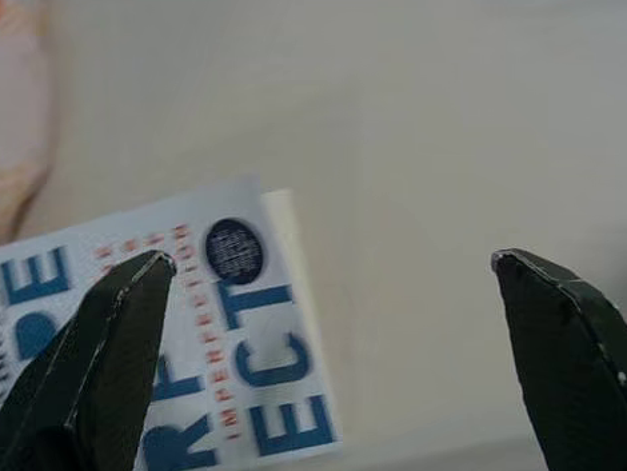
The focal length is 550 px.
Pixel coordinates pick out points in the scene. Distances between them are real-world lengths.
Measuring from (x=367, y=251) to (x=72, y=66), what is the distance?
0.881 feet

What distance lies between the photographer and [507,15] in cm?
35.7

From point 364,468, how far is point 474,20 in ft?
0.941

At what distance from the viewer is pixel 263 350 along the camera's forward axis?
10.94 inches

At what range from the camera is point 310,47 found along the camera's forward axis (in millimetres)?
371

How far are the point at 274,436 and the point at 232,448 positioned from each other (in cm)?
2.3

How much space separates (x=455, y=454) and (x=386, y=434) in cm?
3.7

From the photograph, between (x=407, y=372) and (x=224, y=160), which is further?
(x=224, y=160)

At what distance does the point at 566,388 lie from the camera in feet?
0.275

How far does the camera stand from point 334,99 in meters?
0.352

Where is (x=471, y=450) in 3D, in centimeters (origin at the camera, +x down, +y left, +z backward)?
(11.0, -8.1, -28.6)

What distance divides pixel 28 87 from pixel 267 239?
0.750ft

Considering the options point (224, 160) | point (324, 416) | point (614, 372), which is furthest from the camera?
point (224, 160)

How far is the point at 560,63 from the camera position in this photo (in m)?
0.338

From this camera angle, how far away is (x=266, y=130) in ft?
1.155

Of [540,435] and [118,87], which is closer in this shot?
[540,435]

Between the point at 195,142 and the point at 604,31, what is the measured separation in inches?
10.75

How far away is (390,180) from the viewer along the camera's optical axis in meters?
0.327

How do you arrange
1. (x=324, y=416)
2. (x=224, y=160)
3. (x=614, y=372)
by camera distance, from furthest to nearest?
(x=224, y=160), (x=324, y=416), (x=614, y=372)

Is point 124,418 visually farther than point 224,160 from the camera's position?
No

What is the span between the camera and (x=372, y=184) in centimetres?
32.8

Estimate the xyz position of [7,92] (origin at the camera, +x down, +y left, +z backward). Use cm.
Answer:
(-9.6, 20.6, -35.3)

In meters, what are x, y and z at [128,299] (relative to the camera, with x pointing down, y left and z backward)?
(0.010, 0.029, -0.086)
